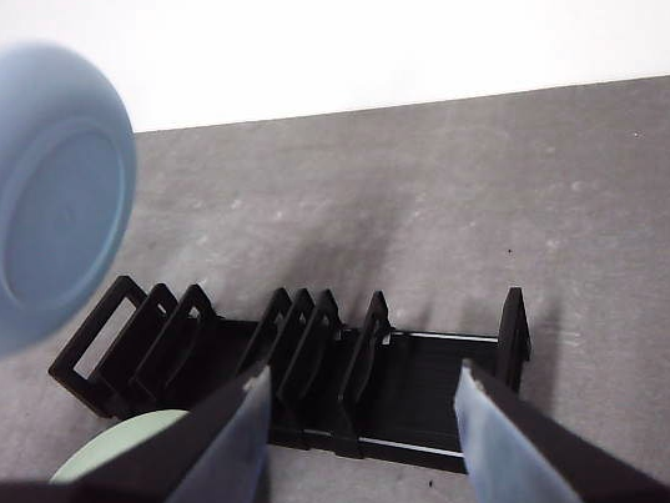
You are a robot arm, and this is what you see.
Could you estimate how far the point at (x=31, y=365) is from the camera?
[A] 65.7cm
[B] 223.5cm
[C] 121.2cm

A

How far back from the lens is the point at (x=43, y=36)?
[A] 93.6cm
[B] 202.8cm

A

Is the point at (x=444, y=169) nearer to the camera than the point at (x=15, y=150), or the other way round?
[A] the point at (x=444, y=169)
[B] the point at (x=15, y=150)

B

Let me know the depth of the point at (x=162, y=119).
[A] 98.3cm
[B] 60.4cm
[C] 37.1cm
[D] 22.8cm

A

